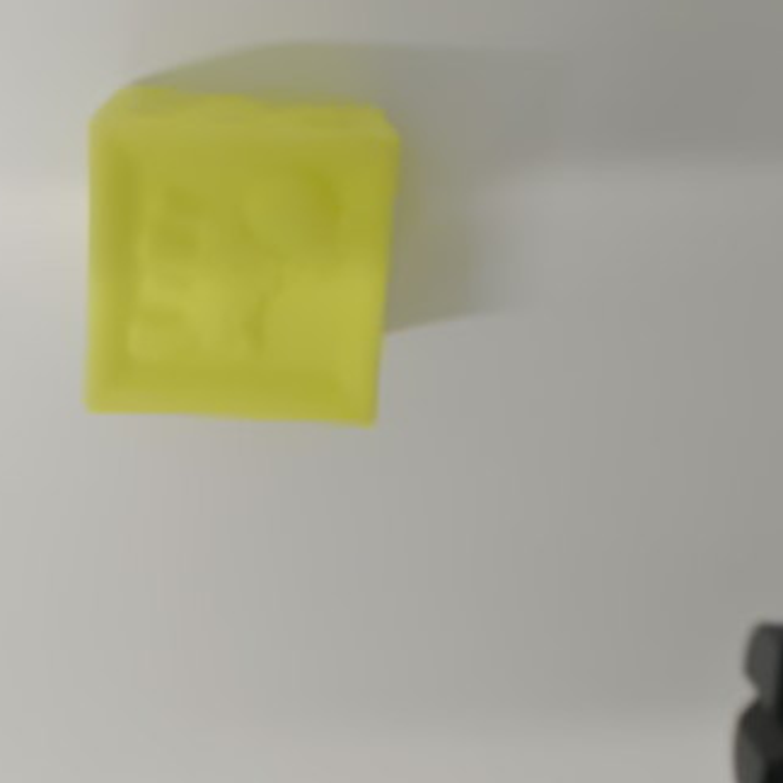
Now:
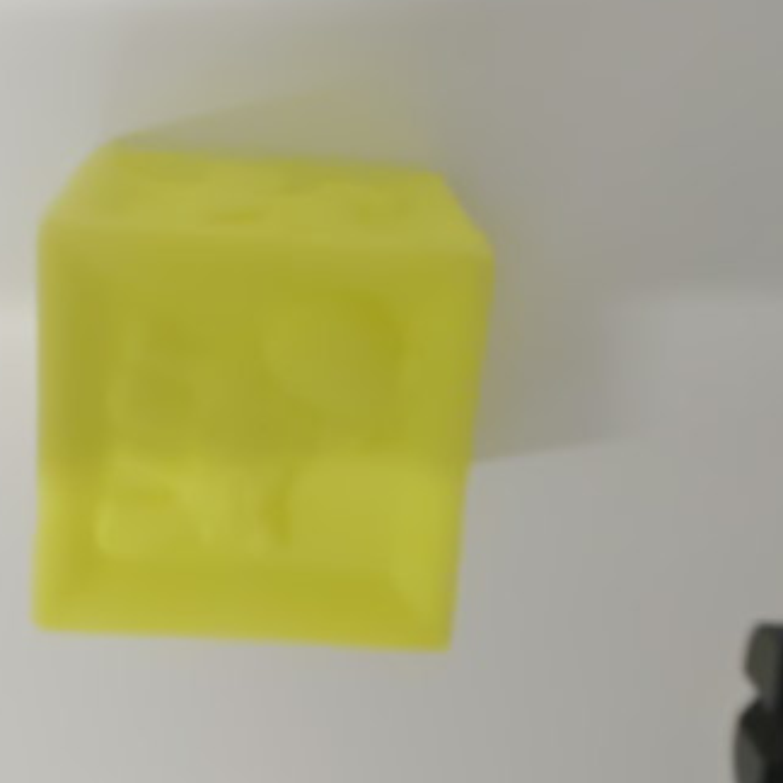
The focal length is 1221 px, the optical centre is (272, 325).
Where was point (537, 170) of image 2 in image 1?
[449, 100]
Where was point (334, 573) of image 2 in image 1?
[295, 371]
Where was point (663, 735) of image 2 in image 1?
[558, 544]
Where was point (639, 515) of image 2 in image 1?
[533, 367]
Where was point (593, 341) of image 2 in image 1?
[494, 231]
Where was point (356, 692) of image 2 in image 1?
[322, 510]
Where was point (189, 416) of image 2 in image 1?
[193, 257]
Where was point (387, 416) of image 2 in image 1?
[330, 256]
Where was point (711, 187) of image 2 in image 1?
[578, 113]
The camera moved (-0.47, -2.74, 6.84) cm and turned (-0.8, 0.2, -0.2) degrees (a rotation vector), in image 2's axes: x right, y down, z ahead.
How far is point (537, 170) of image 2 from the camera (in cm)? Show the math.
In image 1: (449, 100)
Lens distortion: small
With the camera's turn undone = (449, 100) rotated by (0.8, -0.2, 0.2) degrees = (446, 83)
Shift in x = 446 - 537 = -91 px
Pixels from centre = 446 - 272 = 174 px
Depth = (focal length * move right - pixels from centre * move ahead) / shift = (1221 * (-0.47) - 174 * 6.84) / (-91) = (-573.87 - 1190.16) / (-91) = -1764.03 / (-91) = 19.4 cm
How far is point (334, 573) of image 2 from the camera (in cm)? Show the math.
In image 1: (295, 371)
Lens distortion: small
With the camera's turn undone = (295, 371) rotated by (0.8, -0.2, 0.2) degrees = (291, 354)
Shift in y = 354 - 573 = -219 px
Pixels from centre = 354 - 325 = 29 px
Depth = (focal length * move down - pixels from centre * move ahead) / shift = (1221 * (-2.74) - 29 * 6.84) / (-219) = (-3345.54 - 198.36) / (-219) = -3543.9 / (-219) = 16.2 cm
